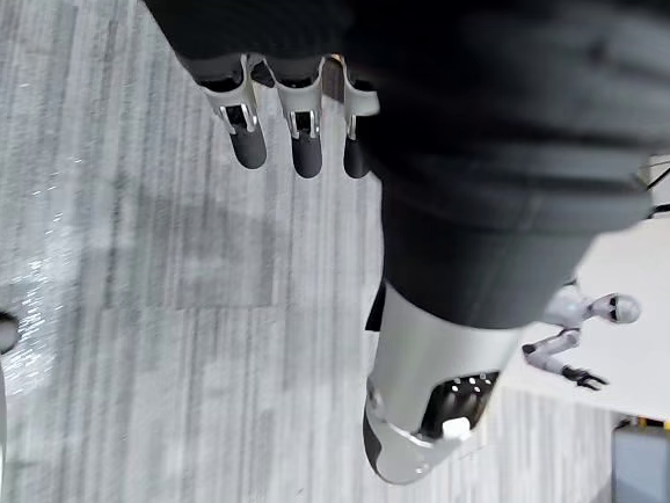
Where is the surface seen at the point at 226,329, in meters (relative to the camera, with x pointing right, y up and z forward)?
(-0.198, -0.143, 0.644)

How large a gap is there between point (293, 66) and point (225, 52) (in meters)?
0.037

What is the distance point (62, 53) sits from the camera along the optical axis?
0.521m

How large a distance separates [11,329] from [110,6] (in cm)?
49.8

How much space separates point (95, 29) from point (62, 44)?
55 millimetres

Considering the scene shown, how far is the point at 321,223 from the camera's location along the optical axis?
2.571 feet

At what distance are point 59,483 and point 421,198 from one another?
679 millimetres

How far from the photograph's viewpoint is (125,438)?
0.547m

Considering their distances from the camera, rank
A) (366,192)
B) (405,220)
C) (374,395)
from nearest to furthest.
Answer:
(405,220), (374,395), (366,192)

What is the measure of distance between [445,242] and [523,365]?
1020 mm

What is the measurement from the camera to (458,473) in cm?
97.9

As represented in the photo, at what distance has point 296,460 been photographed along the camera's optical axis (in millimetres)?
708

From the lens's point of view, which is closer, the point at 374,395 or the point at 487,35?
the point at 487,35

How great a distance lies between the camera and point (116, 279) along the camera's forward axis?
1.809 feet

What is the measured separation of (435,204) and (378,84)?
2.4 cm

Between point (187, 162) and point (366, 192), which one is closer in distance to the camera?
point (187, 162)

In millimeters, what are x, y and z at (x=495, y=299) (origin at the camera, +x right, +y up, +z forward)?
(33, -10, 69)

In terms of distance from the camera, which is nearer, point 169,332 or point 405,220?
point 405,220

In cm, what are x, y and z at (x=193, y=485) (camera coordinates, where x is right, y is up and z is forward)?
(-24.0, -39.6, 59.3)

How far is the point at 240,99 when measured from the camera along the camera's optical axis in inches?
5.42

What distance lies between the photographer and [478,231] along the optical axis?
2.36 inches

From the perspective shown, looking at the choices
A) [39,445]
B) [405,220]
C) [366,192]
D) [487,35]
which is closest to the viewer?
[487,35]

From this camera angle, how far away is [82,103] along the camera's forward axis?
535 mm
